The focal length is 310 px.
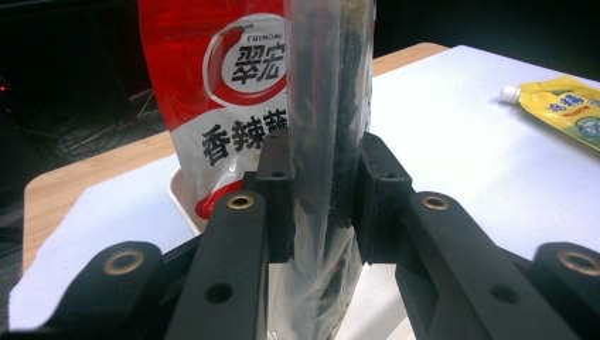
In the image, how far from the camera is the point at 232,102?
0.216 metres

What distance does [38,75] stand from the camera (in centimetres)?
142.9

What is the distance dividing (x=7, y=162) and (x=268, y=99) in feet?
4.695

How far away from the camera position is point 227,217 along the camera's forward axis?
0.236 feet

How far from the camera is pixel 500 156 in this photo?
1.169 ft

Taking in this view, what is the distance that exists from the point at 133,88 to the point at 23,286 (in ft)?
5.507

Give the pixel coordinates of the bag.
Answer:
(329, 85)

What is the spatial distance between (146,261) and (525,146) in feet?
1.428

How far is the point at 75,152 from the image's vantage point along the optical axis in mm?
1532

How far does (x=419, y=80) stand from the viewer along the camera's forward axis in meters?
0.521

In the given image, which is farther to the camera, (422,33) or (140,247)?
(422,33)

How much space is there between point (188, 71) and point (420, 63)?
0.508 meters

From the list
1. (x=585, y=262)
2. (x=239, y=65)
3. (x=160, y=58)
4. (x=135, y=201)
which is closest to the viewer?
(x=585, y=262)

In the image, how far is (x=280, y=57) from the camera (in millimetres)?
227

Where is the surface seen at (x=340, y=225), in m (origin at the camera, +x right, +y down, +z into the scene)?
(0.012, 0.017, 0.094)

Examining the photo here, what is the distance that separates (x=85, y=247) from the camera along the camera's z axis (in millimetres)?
287

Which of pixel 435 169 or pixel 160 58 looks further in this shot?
pixel 435 169

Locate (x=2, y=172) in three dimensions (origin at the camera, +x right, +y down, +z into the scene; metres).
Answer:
(-1.129, 0.007, 1.156)
